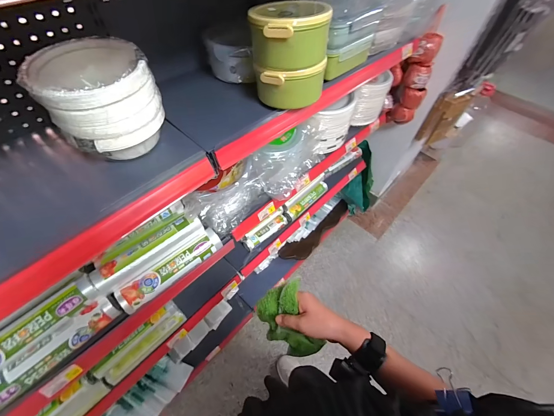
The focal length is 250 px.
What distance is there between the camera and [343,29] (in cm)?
54.3

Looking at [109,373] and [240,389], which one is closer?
[109,373]

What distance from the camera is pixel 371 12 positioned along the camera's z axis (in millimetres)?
567

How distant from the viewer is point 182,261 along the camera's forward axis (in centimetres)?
60.1

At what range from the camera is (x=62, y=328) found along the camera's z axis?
0.50 m

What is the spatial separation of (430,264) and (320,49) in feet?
4.97

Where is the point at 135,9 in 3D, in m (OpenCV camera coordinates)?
(-0.283, -0.397, 0.503)

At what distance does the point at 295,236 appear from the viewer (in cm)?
142.3

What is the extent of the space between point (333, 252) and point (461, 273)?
75.8 cm

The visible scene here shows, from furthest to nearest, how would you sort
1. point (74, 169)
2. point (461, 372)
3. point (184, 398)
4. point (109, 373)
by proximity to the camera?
1. point (461, 372)
2. point (184, 398)
3. point (109, 373)
4. point (74, 169)

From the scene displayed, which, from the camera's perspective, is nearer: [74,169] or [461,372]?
[74,169]

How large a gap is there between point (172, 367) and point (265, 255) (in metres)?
0.62

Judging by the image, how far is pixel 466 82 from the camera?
1097mm

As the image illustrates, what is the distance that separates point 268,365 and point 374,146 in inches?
51.22

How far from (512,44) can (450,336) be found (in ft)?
4.38

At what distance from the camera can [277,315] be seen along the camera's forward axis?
47.5 cm

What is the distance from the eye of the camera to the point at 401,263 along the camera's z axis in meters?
1.54

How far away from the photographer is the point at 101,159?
0.47 meters

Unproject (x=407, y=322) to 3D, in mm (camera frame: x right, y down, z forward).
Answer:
(691, 604, 1329)

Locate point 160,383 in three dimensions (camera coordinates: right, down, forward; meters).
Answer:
(-0.458, 0.691, 0.988)

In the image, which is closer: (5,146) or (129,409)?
(5,146)

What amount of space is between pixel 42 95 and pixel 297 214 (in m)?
0.86

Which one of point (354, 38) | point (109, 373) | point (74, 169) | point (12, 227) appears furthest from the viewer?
point (109, 373)
